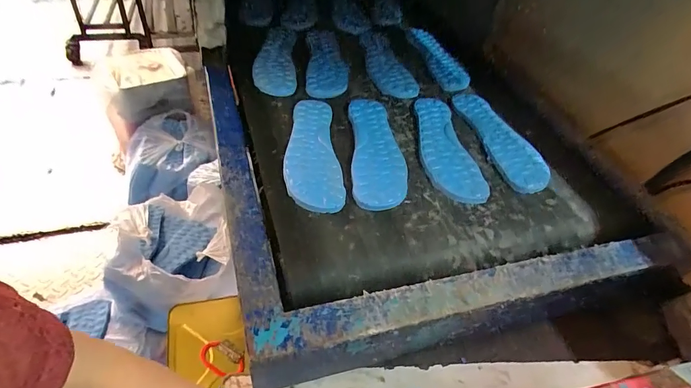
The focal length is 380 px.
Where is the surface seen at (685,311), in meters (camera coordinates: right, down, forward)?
(0.427, 0.150, 0.511)

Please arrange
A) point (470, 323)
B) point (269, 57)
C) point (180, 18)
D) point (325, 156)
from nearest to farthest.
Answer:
point (470, 323), point (325, 156), point (269, 57), point (180, 18)

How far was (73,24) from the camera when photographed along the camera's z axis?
1.946m

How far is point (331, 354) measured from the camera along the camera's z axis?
0.386 metres

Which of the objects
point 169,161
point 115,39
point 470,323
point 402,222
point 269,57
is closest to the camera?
point 470,323

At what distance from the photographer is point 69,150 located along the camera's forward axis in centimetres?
145.1

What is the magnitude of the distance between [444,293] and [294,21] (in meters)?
0.680

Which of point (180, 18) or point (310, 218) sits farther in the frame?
point (180, 18)

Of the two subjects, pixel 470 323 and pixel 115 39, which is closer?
pixel 470 323

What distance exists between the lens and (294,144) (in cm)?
57.2

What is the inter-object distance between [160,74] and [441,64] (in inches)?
39.02

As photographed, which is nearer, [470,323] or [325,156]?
[470,323]

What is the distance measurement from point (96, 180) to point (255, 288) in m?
1.361

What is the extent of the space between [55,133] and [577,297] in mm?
1887

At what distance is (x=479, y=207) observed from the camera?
0.540 meters

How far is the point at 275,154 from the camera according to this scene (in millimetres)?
549

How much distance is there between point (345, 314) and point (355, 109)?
0.378m

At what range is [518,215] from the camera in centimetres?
54.4

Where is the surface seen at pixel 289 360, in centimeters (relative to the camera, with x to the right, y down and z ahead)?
(-5.6, 16.5, 37.1)

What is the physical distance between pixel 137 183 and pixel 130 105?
275 mm

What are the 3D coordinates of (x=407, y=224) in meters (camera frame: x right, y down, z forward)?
(0.078, 0.040, 0.499)

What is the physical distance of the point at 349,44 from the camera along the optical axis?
0.936 m

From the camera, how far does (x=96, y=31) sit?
1.798 metres
